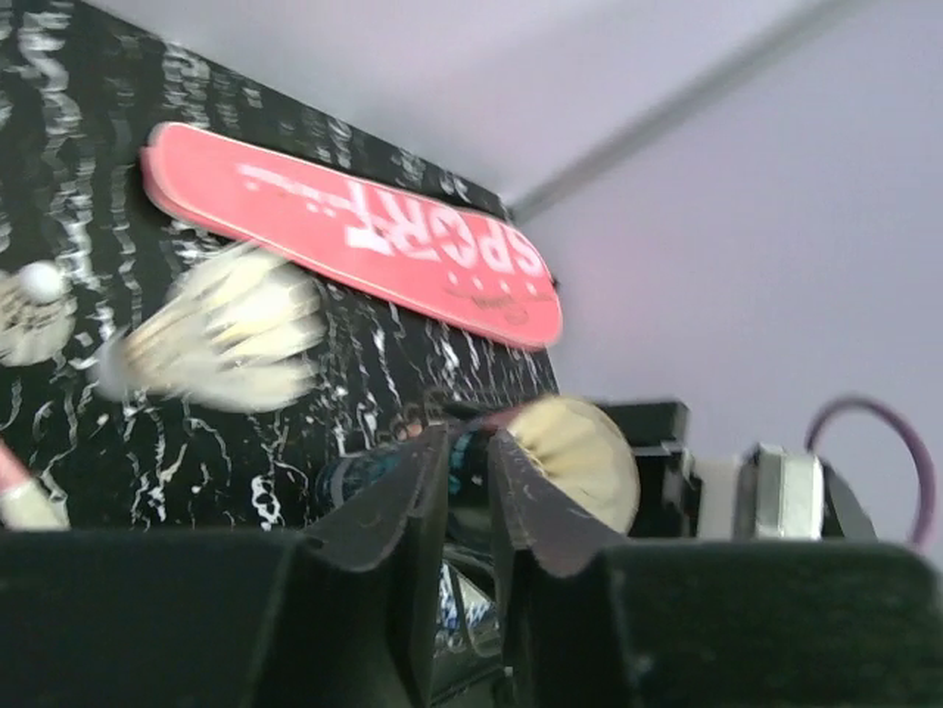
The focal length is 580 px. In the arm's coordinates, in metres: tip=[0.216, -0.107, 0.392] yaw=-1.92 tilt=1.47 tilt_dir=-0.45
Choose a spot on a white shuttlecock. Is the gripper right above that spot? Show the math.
White shuttlecock: pixel (37, 303)
Where the gripper would land: (34, 602)
Offset right in the image ≈ -0.077 m
Offset up in the image ≈ 0.172 m
Image right, in the arm's axes = (cos(yaw), sin(yaw)) = (cos(-1.92), sin(-1.92)) = (-0.342, -0.940)
Image up, in the arm's axes = (-sin(yaw), cos(yaw)) = (0.940, -0.342)
Move = offset right · image right + offset up · image up = -0.077 · (-0.342, -0.940) + 0.172 · (0.940, -0.342) = (0.188, 0.014) m
Target = tip + move = (0.216, -0.107) + (0.188, 0.014) = (0.404, -0.093) m
Length of the move = √(0.188² + 0.014²) = 0.189 m
Lined up (within 0.02 m)? 0.189 ≥ 0.02, so no
